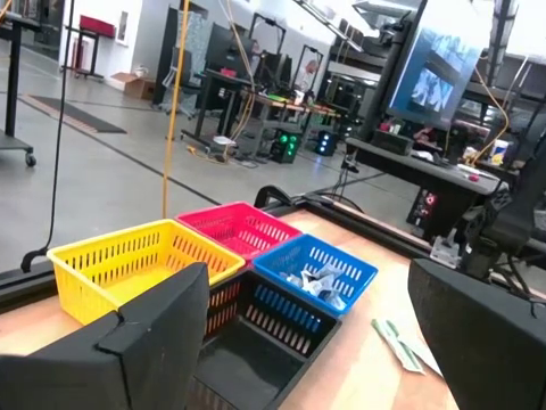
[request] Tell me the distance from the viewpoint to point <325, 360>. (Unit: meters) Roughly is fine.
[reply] 0.37 m.
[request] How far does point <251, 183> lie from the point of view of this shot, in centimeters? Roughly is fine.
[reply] 340 cm.
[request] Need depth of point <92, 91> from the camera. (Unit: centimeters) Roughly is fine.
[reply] 469 cm.
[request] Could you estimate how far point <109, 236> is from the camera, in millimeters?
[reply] 349 mm.
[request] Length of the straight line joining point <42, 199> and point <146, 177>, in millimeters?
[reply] 845 mm.
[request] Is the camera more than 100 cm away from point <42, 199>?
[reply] Yes.
